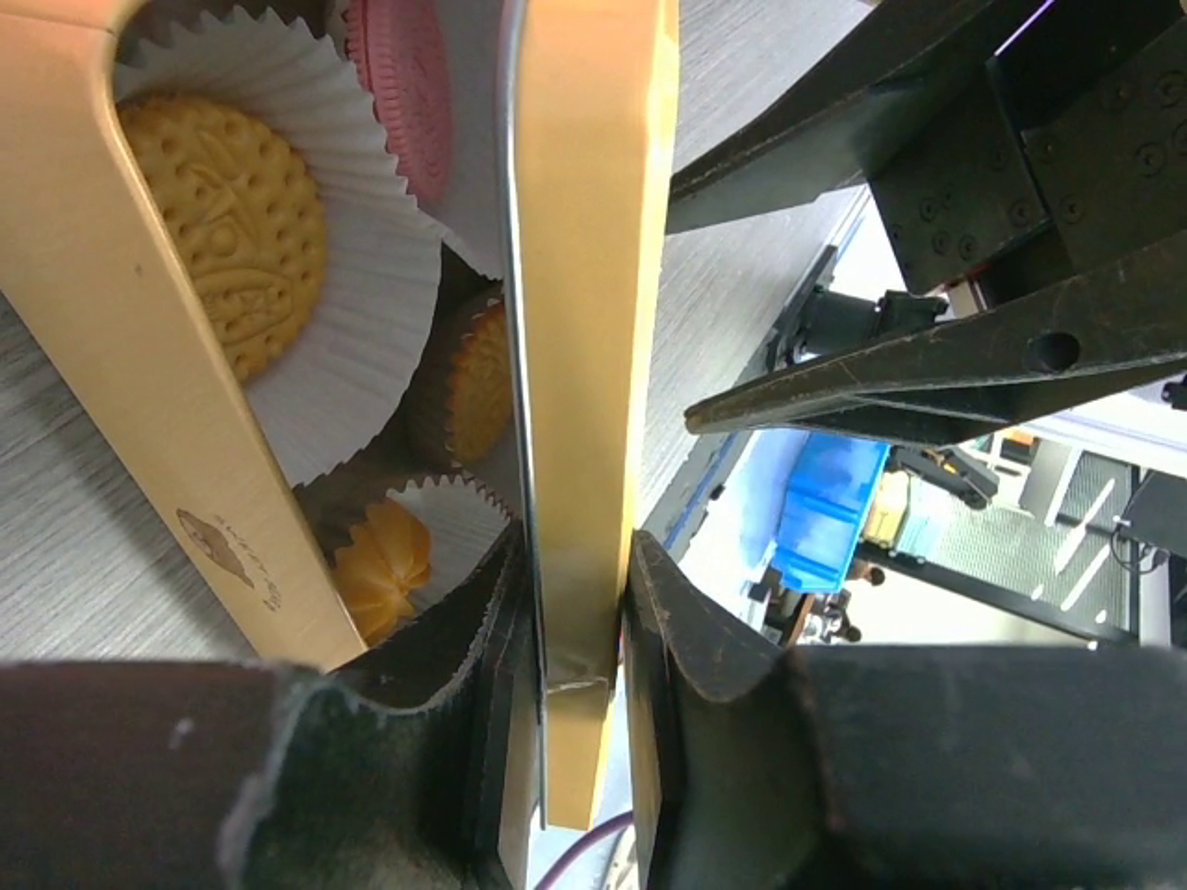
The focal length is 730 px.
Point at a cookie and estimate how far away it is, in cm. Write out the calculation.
Pixel: (232, 190)
Opposite edges: (191, 97), (299, 333)
Apparent size = √((299 − 191)² + (333 − 97)²) = 260 px
Actual size ≈ 4.8 cm
Distance = focal length × actual size ÷ apparent size = 730 × 4.8 ÷ 260 = 13.5 cm
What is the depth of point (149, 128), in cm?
11.8
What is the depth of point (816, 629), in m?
3.402
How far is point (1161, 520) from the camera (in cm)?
111.2
